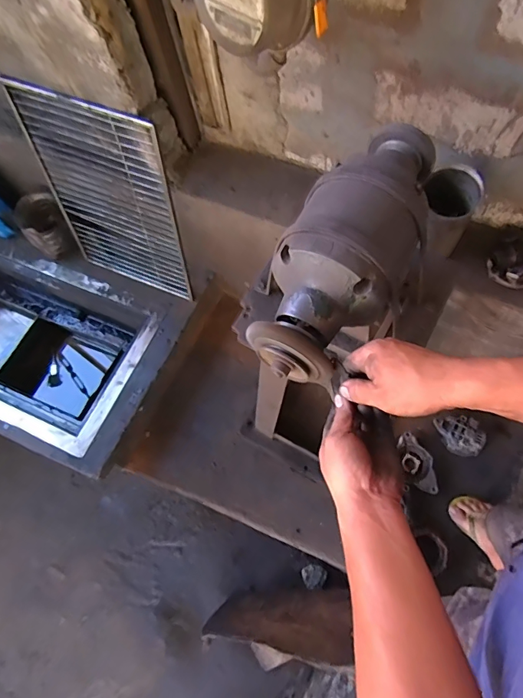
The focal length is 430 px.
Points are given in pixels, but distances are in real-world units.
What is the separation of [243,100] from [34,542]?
211.4cm

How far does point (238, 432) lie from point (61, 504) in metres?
1.316

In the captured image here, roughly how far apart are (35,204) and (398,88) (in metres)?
1.266

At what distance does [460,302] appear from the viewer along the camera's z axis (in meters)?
1.012

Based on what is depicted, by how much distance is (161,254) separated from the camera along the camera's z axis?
134.9 cm

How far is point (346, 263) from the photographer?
1.646 feet

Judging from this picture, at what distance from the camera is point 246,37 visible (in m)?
0.602

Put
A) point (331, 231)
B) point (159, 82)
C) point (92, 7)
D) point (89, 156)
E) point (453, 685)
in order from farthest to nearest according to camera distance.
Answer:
1. point (89, 156)
2. point (159, 82)
3. point (92, 7)
4. point (331, 231)
5. point (453, 685)

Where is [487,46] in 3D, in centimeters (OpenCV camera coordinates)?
(38.7, -51.3, 70.1)

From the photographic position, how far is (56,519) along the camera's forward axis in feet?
7.213

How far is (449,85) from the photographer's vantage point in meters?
0.789

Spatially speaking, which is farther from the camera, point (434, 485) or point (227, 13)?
point (434, 485)

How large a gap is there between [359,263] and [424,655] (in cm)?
38.0

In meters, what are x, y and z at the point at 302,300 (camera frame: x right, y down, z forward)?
(0.053, -0.060, 0.521)

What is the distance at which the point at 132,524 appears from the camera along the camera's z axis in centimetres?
214.8

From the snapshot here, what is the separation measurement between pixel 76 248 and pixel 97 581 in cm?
153.0

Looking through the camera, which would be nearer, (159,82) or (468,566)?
(159,82)

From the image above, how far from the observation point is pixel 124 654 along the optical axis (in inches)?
78.99

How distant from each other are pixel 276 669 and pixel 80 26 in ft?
7.409

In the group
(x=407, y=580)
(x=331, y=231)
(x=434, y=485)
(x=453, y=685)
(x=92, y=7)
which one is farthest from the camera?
(x=434, y=485)

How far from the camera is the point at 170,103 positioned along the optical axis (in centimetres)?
105.1

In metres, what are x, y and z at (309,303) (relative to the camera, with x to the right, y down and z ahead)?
(0.061, -0.055, 0.520)
